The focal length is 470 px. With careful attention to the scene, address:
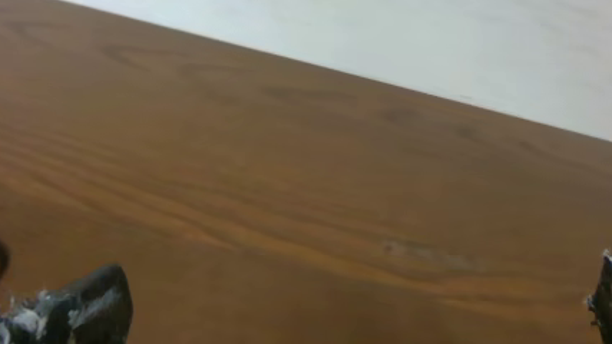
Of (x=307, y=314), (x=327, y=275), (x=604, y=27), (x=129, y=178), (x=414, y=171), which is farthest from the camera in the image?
(x=604, y=27)

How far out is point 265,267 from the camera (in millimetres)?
323

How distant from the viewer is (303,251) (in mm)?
340

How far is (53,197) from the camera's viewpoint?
1.137 feet

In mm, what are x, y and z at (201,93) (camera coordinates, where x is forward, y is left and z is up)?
(501, 109, 83)

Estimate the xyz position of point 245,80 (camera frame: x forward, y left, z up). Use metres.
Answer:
(0.539, 0.068, 0.105)

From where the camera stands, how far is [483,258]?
362mm

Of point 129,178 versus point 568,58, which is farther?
point 568,58

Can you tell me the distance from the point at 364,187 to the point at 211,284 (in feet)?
0.545

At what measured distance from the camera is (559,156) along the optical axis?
1.697ft

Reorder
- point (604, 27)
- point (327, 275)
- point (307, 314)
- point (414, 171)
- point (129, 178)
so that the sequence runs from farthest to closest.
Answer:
point (604, 27) > point (414, 171) > point (129, 178) > point (327, 275) > point (307, 314)

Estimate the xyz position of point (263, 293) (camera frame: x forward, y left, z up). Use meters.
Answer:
(0.306, 0.026, -0.077)

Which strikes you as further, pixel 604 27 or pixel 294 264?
pixel 604 27

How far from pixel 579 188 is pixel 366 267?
0.935 feet

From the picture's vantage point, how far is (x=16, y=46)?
519 mm

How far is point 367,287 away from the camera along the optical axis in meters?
0.321

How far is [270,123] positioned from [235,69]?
122 mm

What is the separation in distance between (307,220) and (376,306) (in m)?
0.089

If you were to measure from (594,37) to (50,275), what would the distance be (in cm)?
57.4

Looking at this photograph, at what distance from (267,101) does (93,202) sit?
21.8 centimetres

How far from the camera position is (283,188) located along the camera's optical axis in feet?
1.295

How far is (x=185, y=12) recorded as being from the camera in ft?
2.014

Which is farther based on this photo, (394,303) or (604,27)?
(604,27)
